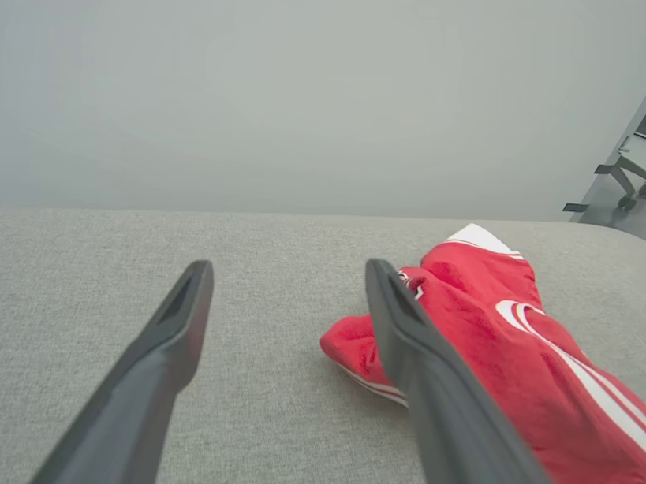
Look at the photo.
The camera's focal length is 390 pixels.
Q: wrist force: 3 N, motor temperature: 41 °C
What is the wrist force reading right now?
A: The wrist force reads 3 N.
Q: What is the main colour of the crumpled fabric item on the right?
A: It is mainly red.
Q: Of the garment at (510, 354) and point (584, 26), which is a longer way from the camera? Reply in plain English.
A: Point (584, 26), by depth.
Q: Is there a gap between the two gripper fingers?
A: Yes, there is.
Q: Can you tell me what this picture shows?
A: A robot gripper's two dark fingers reach over a grey textured surface where a red garment with white stripes lies on the right, with a plain pale grey background behind.
